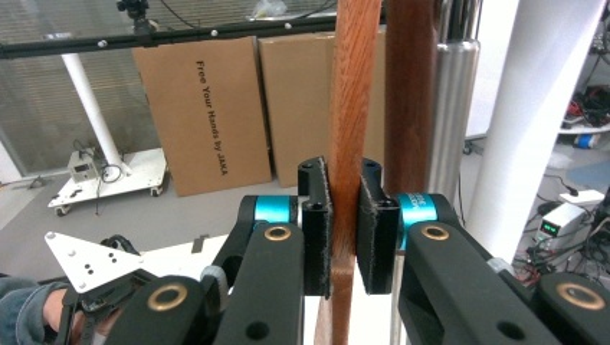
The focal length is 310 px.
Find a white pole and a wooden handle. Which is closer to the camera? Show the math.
White pole: pixel (72, 62), depth ≈ 185.1 cm
Wooden handle: pixel (412, 39), depth ≈ 10.4 cm
Compare the depths: 10.4 < 185.1
Answer: wooden handle
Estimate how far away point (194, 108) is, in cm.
183.2
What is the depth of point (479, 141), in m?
2.48
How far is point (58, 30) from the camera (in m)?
2.16
